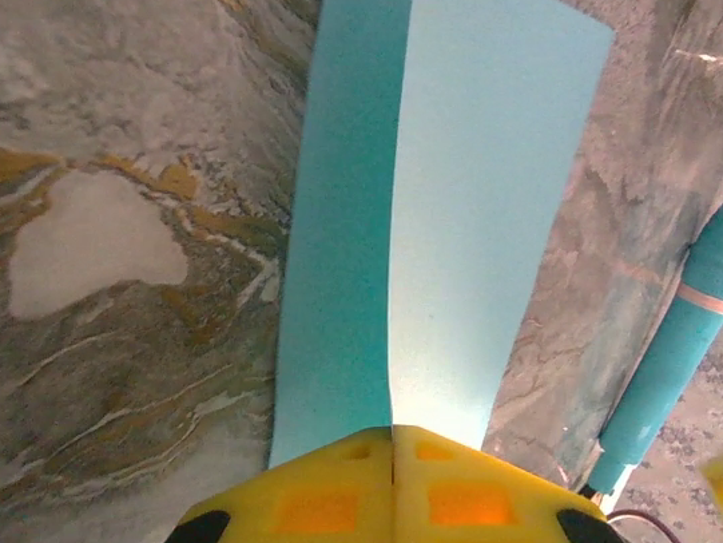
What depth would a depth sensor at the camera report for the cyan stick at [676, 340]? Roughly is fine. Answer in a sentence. I'd say 35 cm.
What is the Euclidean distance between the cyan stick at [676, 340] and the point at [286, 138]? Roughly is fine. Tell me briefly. About 37 cm apart.
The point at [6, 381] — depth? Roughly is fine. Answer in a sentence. It's 6 cm away.
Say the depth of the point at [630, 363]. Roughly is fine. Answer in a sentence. I'd estimate 37 cm.
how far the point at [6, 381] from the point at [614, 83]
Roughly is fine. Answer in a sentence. It's about 17 cm.
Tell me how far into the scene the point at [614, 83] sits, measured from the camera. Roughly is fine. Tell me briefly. 15 cm from the camera.
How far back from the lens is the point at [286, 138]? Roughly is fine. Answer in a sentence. It's roughly 8 cm from the lens.
